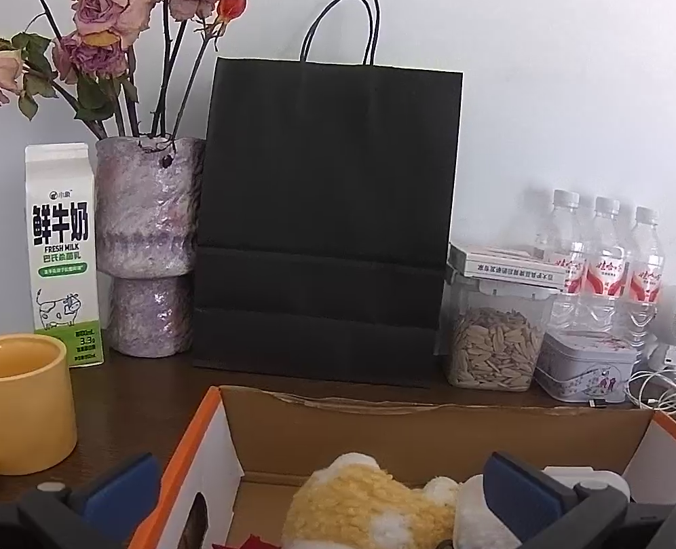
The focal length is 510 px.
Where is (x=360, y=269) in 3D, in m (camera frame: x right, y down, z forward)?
(0.023, -0.005, 0.508)

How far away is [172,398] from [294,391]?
0.120 meters

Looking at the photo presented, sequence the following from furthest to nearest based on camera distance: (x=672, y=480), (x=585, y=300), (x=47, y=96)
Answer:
(x=585, y=300), (x=47, y=96), (x=672, y=480)

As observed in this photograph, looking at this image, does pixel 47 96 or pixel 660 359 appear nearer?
pixel 47 96

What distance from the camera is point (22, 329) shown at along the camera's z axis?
63.9 cm

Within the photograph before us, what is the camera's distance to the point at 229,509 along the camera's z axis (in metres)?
0.281

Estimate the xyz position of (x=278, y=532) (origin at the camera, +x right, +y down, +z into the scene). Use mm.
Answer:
(-36, 156, 278)

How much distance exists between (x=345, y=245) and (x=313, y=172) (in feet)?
0.263

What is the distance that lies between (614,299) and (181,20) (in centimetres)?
58.1

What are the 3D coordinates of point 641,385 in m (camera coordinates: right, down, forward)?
(0.380, 0.127, 0.538)

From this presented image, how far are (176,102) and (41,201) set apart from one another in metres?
0.207

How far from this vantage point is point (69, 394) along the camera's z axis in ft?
1.077

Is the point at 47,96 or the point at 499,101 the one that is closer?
the point at 47,96

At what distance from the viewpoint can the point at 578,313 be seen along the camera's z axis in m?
0.577

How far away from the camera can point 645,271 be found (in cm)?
57.1

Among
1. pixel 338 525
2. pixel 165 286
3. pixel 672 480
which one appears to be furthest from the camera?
pixel 165 286

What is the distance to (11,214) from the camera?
607mm

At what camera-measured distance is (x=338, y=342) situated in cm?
51.9

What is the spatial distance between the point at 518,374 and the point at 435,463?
23.6 cm

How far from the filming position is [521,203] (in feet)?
1.993

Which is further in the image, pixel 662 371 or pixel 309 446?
pixel 662 371

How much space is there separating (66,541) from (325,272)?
44.8 cm

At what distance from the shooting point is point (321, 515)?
0.192 meters
